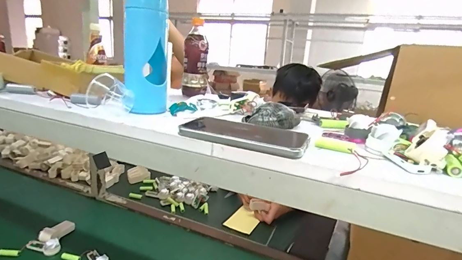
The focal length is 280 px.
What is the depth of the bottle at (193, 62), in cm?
65.7
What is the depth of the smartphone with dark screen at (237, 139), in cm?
37.1
